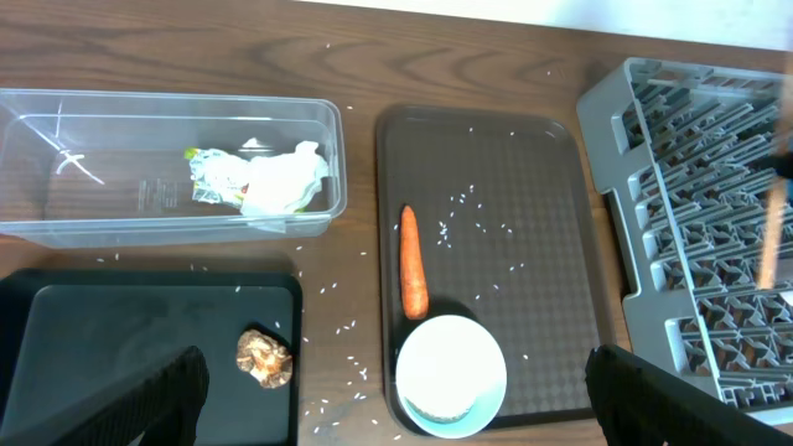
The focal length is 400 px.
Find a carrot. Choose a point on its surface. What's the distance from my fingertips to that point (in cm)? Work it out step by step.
Where the fingertips would meet: pixel (395, 366), depth: about 9.5 cm
Carrot: pixel (411, 265), depth: about 46.7 cm
Forward = object depth - fingertip depth = 46.7 - 9.5 = 37.2 cm
Right of the fingertips: about 1.5 cm
Down from the fingertips: about 1.5 cm
Total distance = sqrt(forward^2 + right^2 + down^2) = sqrt(37.2^2 + 1.5^2 + 1.5^2) = 37.3 cm
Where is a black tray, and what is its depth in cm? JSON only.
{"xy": [447, 149], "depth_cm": 55.3}
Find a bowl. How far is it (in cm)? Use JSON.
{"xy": [450, 361], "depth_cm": 44.6}
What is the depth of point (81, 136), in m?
0.424
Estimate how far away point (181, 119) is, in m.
0.417
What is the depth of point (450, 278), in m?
0.496
